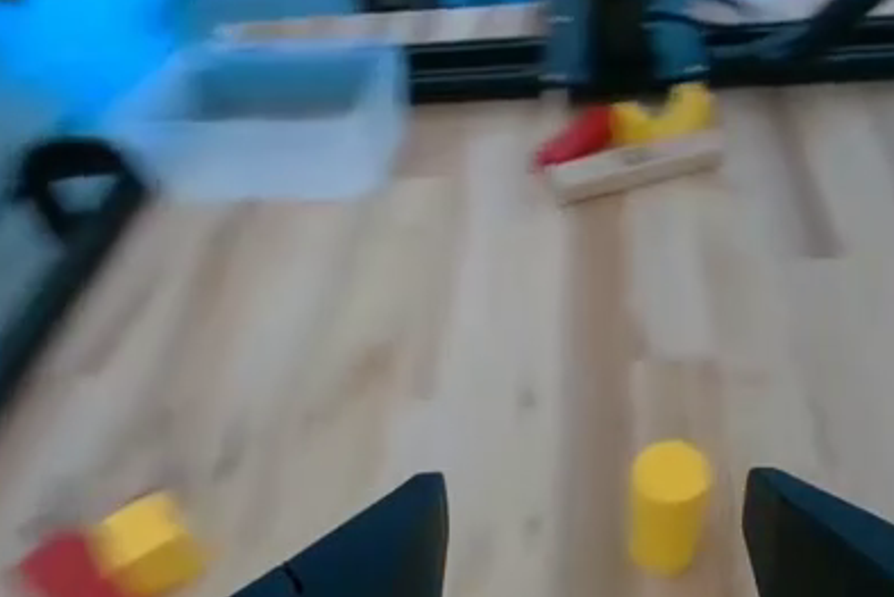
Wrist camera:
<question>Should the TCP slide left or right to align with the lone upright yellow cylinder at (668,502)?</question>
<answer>right</answer>
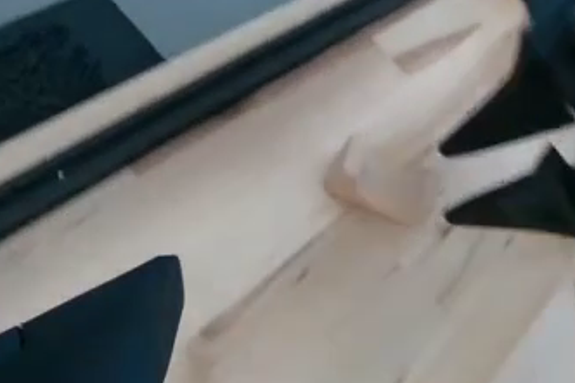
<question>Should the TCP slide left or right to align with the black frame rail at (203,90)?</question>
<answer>left</answer>
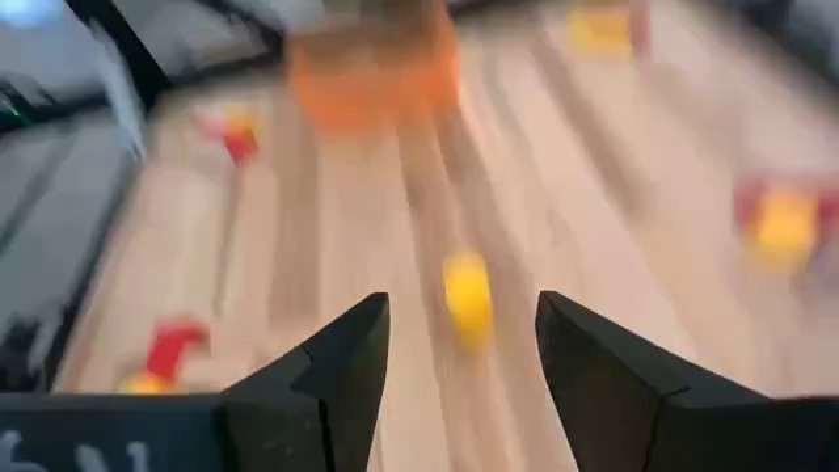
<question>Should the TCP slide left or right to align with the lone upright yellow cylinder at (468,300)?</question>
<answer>right</answer>
